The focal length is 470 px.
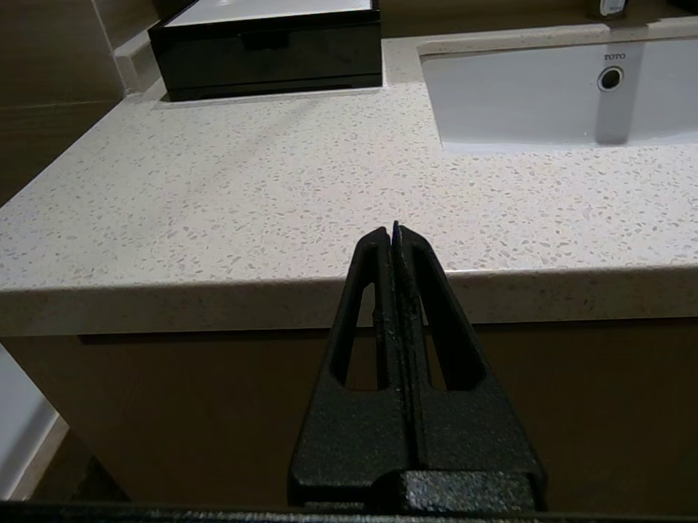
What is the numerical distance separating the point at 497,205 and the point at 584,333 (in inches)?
3.55

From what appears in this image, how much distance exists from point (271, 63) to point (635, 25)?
1.451ft

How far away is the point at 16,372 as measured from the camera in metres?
0.513

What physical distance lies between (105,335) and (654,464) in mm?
425

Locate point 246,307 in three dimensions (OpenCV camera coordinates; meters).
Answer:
(-0.056, 0.026, 0.263)

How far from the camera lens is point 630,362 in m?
0.291

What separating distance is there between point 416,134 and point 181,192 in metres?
0.180

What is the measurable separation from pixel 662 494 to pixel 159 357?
437 mm

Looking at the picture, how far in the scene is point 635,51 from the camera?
567 mm

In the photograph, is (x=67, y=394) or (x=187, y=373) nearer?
(x=187, y=373)

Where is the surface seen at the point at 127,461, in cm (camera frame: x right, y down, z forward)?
(-19.4, 17.6, 41.2)

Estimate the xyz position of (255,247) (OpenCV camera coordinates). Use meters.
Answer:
(-0.053, -0.008, 0.273)

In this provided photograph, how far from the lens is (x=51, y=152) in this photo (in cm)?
54.8

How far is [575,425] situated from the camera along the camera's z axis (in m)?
0.341

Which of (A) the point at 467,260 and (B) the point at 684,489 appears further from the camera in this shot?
(B) the point at 684,489

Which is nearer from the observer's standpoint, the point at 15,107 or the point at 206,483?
the point at 206,483

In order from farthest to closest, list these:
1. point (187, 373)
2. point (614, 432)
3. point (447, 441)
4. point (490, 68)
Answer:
point (490, 68), point (614, 432), point (187, 373), point (447, 441)

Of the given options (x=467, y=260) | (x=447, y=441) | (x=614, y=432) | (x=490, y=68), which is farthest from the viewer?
(x=490, y=68)

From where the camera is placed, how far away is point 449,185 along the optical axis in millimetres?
307

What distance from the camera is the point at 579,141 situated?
0.632 metres

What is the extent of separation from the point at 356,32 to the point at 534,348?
31.6 centimetres

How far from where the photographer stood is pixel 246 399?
13.08 inches

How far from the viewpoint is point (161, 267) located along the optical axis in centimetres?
26.6
